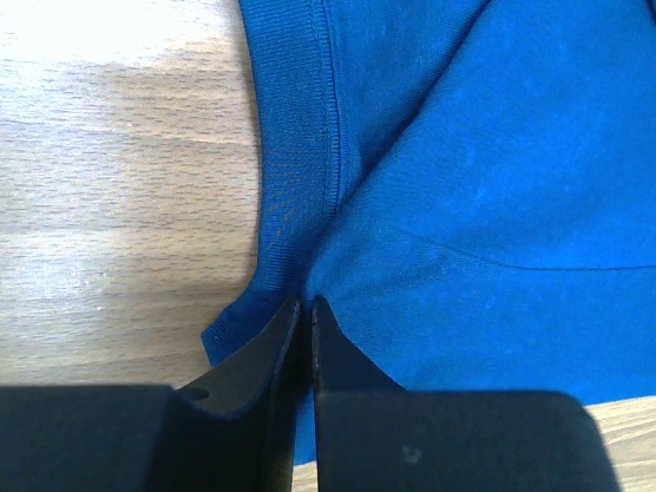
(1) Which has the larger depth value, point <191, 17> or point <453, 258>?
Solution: Point <453, 258> is the more distant one.
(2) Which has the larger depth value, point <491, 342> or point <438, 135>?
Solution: Point <491, 342> is the more distant one.
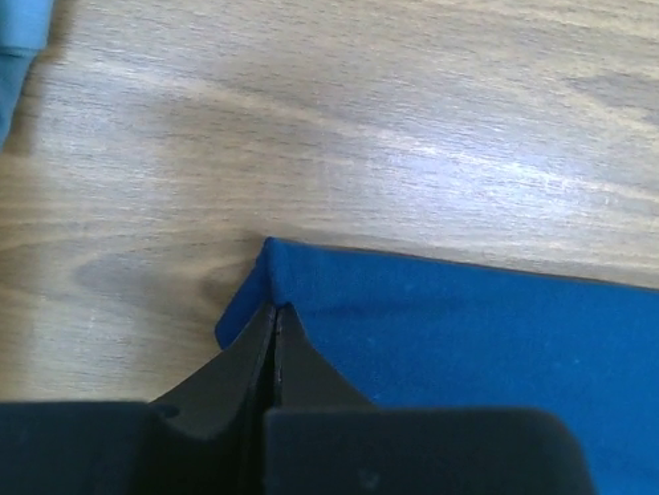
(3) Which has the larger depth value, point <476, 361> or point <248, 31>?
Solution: Point <476, 361> is the more distant one.
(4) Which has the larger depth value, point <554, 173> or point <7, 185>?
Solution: Point <554, 173> is the more distant one.
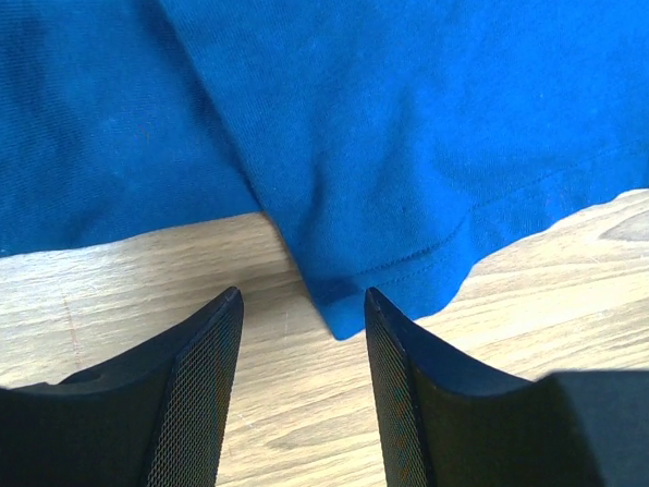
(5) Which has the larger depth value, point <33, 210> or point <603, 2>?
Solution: Point <603, 2> is the more distant one.
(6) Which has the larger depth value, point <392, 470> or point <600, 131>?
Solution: Point <600, 131> is the more distant one.
